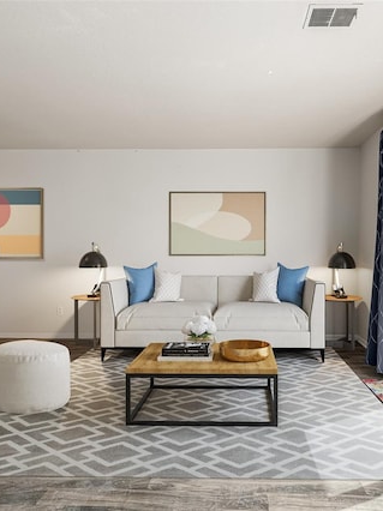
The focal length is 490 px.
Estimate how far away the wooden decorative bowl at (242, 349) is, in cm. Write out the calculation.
Edges: (218, 350), (271, 350)
Physical size ≈ 34.8 cm
Size in the image = 271 - 218 = 53 px
Depth = focal length × physical size / size in the image = 490 × 34.8 / 53 = 321.7 cm
